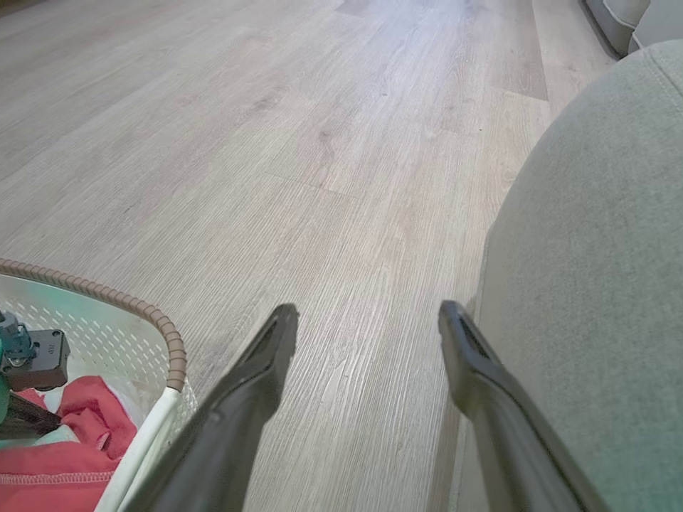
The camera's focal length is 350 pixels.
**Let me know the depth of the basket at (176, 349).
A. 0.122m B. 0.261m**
B.

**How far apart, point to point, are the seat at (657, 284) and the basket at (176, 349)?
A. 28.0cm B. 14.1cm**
A.

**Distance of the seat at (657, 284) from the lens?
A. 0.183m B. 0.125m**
B.

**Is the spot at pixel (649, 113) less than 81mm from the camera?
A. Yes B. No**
B.

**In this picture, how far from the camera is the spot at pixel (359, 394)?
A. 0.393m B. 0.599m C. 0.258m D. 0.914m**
A.

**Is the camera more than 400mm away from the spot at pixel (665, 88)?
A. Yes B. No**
B.

